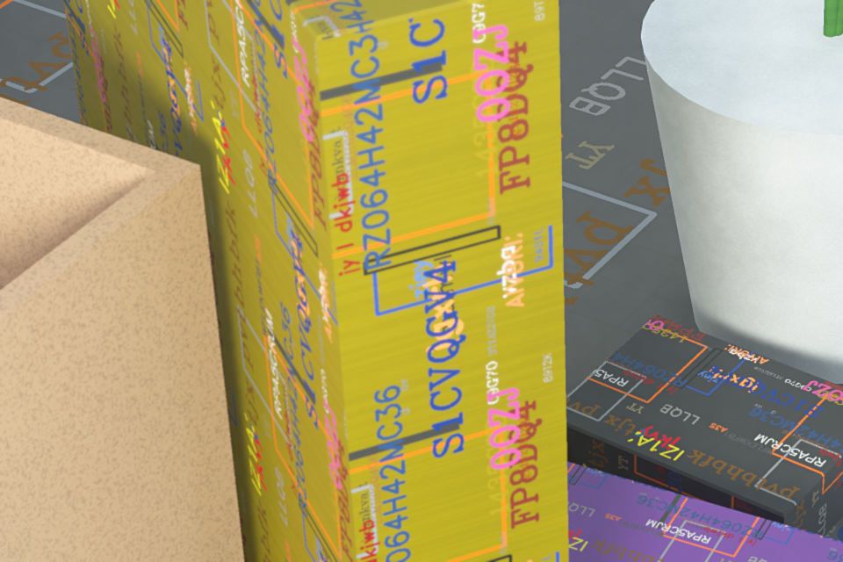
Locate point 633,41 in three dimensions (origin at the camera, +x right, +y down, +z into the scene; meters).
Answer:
(0.087, -0.098, 1.079)

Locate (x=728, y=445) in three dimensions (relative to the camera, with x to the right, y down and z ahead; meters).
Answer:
(0.095, 0.051, 0.820)

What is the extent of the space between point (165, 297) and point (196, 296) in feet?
0.041

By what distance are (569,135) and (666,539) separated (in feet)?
0.973

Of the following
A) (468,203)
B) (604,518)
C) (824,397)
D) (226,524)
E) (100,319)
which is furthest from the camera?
(824,397)

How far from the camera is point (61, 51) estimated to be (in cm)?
109.4

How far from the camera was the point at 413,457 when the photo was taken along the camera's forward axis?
58.9 centimetres

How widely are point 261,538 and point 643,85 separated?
408mm

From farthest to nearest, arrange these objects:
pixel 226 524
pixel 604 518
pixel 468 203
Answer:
pixel 604 518 → pixel 226 524 → pixel 468 203

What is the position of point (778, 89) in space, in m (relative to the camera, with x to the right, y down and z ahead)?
(0.113, -0.060, 0.833)

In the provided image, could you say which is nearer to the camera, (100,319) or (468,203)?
(468,203)

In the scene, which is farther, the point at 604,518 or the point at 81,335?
the point at 604,518

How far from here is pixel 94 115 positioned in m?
0.759

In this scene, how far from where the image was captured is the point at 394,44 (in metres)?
0.528

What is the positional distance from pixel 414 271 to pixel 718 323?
13.72 inches

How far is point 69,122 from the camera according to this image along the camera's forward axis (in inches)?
24.69

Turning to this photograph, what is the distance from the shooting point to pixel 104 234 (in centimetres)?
58.8

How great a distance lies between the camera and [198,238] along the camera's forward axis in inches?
24.32

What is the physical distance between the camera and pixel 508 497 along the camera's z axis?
60.7 centimetres

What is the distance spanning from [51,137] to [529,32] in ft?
0.456

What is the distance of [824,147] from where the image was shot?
814 millimetres

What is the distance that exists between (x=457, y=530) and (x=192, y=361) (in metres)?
0.078
